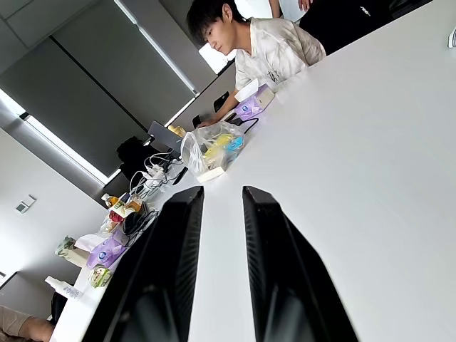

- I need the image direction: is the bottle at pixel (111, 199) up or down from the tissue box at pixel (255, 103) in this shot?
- down
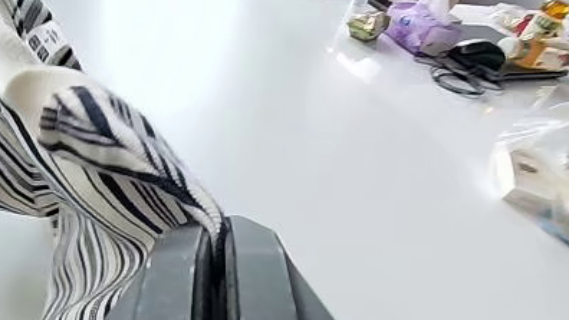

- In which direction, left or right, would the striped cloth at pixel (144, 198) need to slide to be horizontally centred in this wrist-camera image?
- right
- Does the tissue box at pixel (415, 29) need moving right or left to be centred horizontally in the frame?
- left
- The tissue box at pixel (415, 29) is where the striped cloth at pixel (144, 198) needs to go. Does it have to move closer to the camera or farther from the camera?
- farther
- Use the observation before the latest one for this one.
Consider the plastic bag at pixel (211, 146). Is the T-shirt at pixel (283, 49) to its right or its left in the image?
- right
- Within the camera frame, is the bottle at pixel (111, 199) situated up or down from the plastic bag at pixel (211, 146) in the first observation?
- down
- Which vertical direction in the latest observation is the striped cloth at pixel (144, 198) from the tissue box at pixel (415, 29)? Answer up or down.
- down
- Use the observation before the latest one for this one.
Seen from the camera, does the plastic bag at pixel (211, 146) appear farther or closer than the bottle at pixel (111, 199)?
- closer
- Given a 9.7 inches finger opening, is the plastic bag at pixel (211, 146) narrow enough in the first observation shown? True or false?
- true
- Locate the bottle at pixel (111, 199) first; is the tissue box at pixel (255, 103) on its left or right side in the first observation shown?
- right
